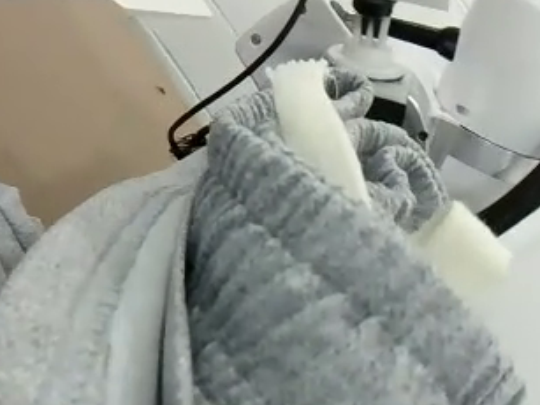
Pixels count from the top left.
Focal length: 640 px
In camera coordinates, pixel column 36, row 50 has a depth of 49 centimetres.
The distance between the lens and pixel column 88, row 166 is 47 centimetres.
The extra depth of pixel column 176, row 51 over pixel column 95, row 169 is 128 centimetres.
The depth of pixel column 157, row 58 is 77 centimetres.
